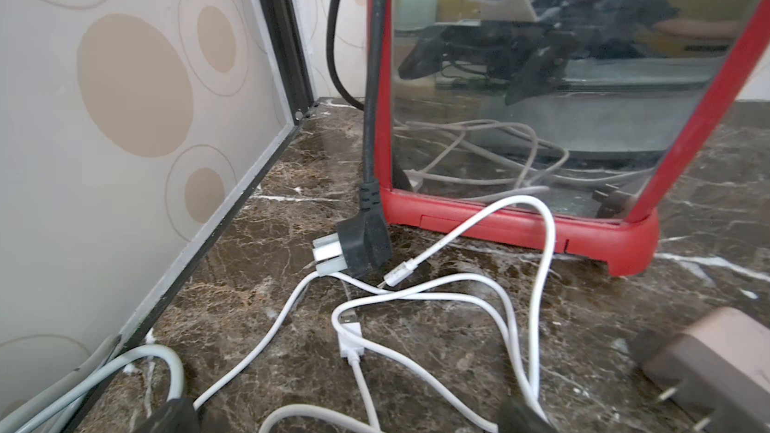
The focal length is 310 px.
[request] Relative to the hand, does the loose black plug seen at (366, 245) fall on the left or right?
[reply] I'd say right.
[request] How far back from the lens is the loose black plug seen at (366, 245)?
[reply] Depth: 196 millimetres.
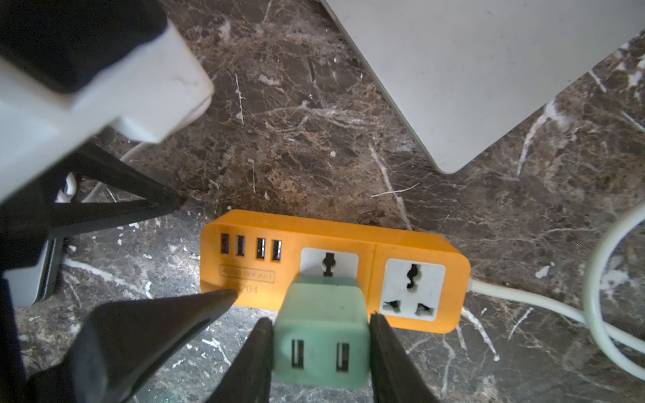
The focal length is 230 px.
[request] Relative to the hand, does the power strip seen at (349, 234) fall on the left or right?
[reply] I'd say right.
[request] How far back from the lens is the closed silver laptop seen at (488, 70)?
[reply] Depth: 147 millimetres.
